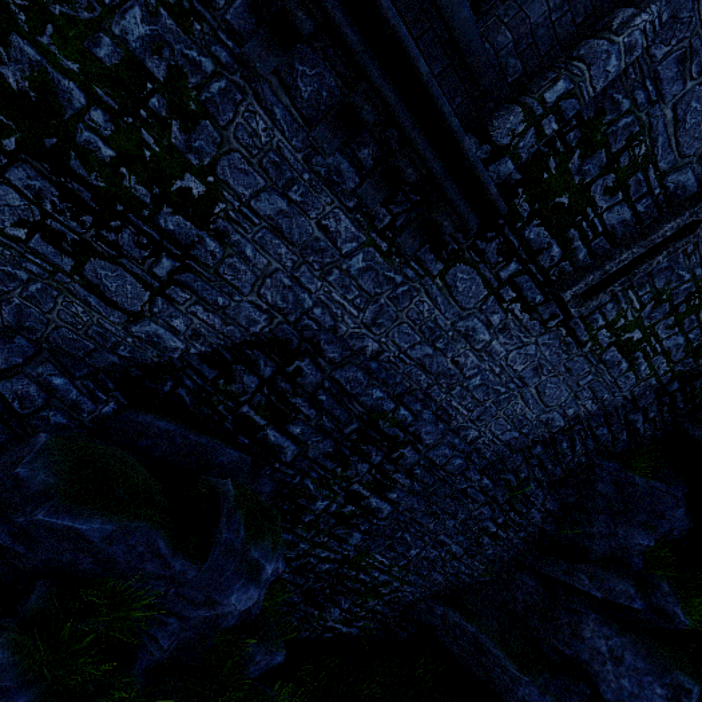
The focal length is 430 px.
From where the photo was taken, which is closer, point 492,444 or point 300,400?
point 300,400

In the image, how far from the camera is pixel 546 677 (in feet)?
35.5

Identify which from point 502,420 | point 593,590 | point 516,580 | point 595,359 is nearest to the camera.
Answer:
point 595,359

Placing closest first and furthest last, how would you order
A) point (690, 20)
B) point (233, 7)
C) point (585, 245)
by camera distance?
point (233, 7) < point (690, 20) < point (585, 245)

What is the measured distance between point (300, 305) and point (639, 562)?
1133 centimetres

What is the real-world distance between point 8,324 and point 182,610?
472 cm

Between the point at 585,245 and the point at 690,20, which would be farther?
the point at 585,245

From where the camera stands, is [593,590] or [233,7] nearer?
[233,7]

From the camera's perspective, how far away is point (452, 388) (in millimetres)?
8099

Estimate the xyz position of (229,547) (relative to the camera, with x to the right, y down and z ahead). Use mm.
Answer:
(-1764, 2857, 6225)

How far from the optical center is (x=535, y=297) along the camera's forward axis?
7039 millimetres

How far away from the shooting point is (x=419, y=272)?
20.9ft

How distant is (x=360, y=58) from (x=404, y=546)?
9898 mm

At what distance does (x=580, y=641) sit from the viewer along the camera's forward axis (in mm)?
11031

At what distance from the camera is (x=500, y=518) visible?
417 inches

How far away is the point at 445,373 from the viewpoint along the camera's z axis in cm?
782

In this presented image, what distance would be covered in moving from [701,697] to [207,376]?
15741 millimetres

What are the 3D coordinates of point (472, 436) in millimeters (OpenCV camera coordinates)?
(2606, 1833, 9159)

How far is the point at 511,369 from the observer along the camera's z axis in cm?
804

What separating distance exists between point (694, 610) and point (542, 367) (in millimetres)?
8423

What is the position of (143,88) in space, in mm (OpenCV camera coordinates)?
(-2159, -2731, 4447)

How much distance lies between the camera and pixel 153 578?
18.9 feet

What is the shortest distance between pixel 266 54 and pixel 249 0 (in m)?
0.48
